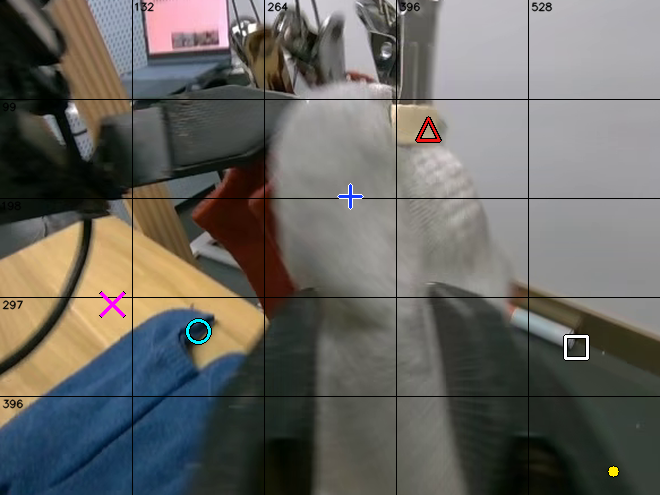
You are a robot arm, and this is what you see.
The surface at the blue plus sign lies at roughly 3.9 inches from the camera.
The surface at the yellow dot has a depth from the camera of 2.3 inches.
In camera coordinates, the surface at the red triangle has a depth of 4.9 inches.
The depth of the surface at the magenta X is 15.2 inches.
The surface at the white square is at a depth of 43.3 inches.
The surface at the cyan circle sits 13.4 inches from the camera.
